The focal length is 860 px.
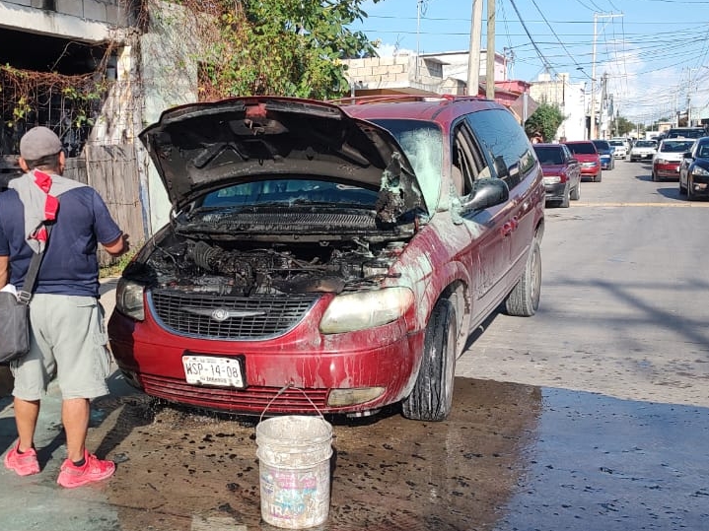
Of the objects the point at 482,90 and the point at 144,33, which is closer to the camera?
the point at 144,33

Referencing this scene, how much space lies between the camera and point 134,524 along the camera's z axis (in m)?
3.66

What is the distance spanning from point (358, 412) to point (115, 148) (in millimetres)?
7002

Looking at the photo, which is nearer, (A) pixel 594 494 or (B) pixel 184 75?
(A) pixel 594 494

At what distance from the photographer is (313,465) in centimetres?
356

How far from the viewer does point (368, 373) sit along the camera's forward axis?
4270 millimetres

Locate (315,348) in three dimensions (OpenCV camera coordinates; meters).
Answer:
(-0.20, 0.41, 4.24)

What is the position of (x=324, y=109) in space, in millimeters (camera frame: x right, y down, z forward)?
(-165, -847, 4668)

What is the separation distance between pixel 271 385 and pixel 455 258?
4.63ft

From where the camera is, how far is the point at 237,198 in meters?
5.54

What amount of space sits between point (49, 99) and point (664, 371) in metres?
6.77

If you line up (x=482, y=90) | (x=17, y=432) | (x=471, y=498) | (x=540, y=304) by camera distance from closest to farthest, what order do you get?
(x=471, y=498), (x=17, y=432), (x=540, y=304), (x=482, y=90)

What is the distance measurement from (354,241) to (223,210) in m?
1.02

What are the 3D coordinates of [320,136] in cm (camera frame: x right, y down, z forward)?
(-20, -75, 497)

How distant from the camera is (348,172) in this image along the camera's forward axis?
5.25 meters

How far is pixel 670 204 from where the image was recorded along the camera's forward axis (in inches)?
799

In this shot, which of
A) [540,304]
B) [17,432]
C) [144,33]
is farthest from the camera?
[144,33]

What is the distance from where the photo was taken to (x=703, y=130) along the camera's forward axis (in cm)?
4789

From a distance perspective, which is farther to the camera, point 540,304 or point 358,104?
point 540,304

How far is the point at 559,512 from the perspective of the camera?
3874mm

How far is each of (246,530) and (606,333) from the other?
4.57m

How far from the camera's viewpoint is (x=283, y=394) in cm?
430

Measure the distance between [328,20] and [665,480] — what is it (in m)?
9.43
